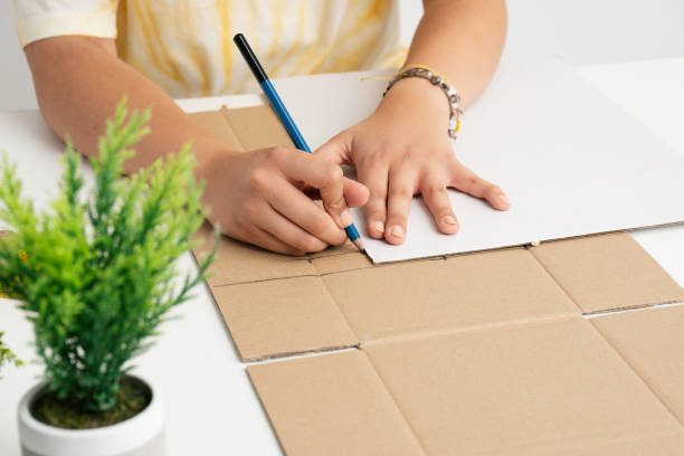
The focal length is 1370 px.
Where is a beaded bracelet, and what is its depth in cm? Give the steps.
Location: (438, 83)
Edges: (406, 68), (461, 115)
Apparent size = sqrt((461 - 406)^2 + (115 - 68)^2) = 72 px
Real size: about 5.2 cm
Depth = focal length * real size / apparent size = 1370 * 5.2 / 72 = 98.9 cm
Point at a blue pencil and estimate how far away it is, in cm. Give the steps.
Location: (284, 116)
Edges: (237, 34), (364, 250)
Apparent size = sqrt((364 - 237)^2 + (250 - 34)^2) = 251 px
Real size: about 17.4 cm
Depth = focal length * real size / apparent size = 1370 * 17.4 / 251 = 95.0 cm
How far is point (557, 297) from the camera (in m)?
0.81
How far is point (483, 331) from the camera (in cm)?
77.5
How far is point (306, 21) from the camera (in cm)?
113.2
